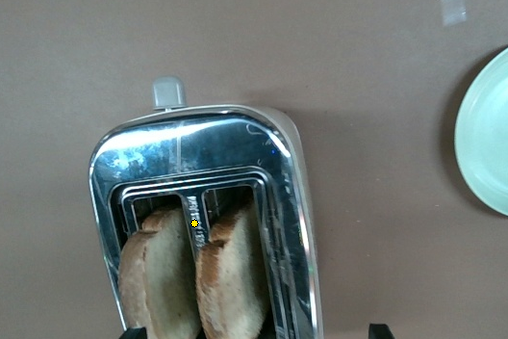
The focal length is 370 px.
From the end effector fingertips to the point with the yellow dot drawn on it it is 11.8cm.
